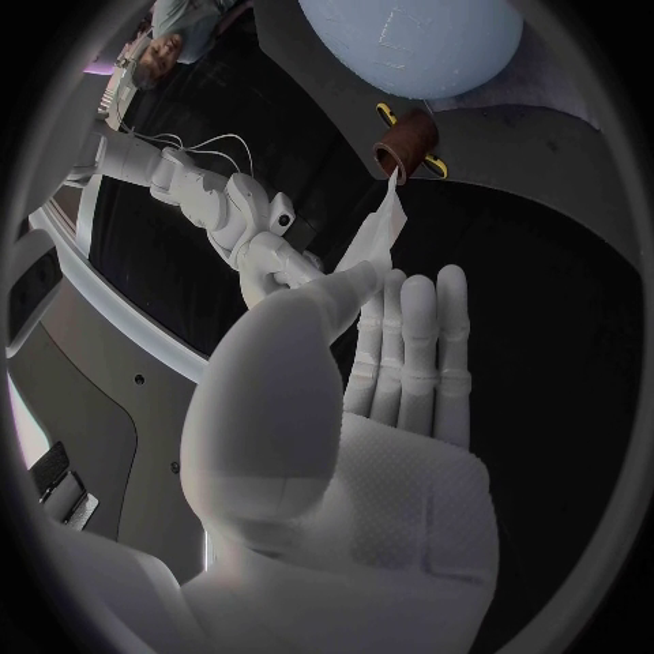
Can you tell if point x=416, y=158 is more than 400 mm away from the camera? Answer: No.
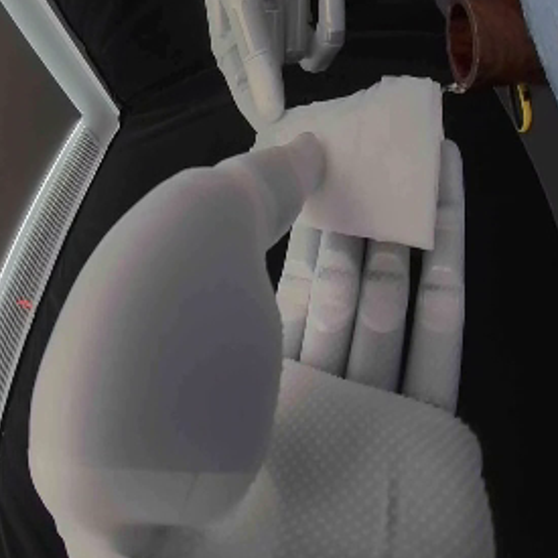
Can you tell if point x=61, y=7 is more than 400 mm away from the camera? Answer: Yes.
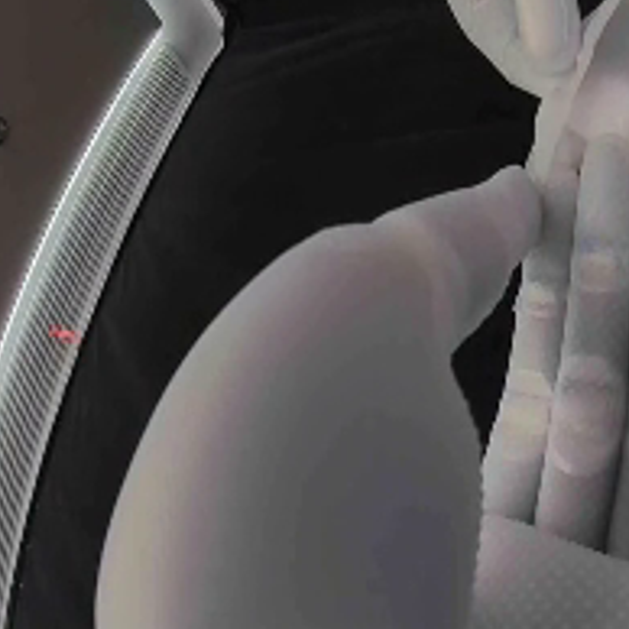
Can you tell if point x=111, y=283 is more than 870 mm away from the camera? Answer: Yes.
